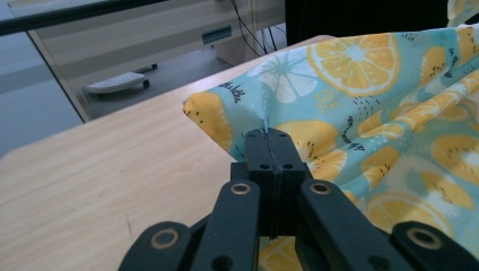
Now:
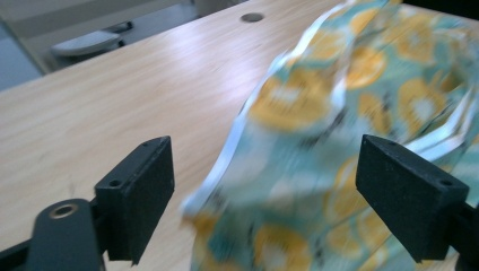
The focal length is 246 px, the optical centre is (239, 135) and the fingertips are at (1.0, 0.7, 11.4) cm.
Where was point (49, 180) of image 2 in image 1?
[108, 217]
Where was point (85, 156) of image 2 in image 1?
[138, 195]
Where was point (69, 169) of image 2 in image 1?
[124, 208]
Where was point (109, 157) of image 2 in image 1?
[160, 197]
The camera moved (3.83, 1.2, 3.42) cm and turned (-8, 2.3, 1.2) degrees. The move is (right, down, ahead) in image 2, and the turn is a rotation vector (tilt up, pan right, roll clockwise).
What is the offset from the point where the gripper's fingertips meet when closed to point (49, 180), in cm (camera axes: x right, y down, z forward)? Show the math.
Match in image 1: (108, 217)
Lens distortion: small
Corrected for the turn = (108, 217) rotated by (8, -2.3, -1.2) degrees = (102, 184)
Parallax in x = 102 - 49 = 53 px
Pixels from centre = 102 - 239 = -137 px
Depth = (focal length · move right - pixels from centre · move ahead) / parallax = (246 · 3.83 - (-137) · 3.42) / 53 = (942.18 - (-468.54)) / 53 = 1410.72 / 53 = 26.6 cm
Right of the camera ≈ -20.9 cm
Down from the camera ≈ 4.9 cm
From the fingertips = (right, down, depth) - fingertips = (-20.9, 4.9, 26.6) - (1.0, 0.7, 11.4) = (-21.9, 4.2, 15.2) cm
If I closed now, would that point be between the fingertips? no
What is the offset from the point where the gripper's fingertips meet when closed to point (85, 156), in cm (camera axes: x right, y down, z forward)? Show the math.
Match in image 1: (138, 195)
Lens distortion: small
Corrected for the turn = (138, 195) rotated by (8, -2.3, -1.2) degrees = (130, 162)
Parallax in x = 130 - 85 = 45 px
Pixels from centre = 130 - 239 = -109 px
Depth = (focal length · move right - pixels from centre · move ahead) / parallax = (246 · 3.83 - (-109) · 3.42) / 45 = (942.18 - (-372.78)) / 45 = 1314.96 / 45 = 29.2 cm
Right of the camera ≈ -18.5 cm
Down from the camera ≈ 2.5 cm
From the fingertips = (right, down, depth) - fingertips = (-18.5, 2.5, 29.2) - (1.0, 0.7, 11.4) = (-19.5, 1.8, 17.8) cm
If I closed now, would that point be between the fingertips? no
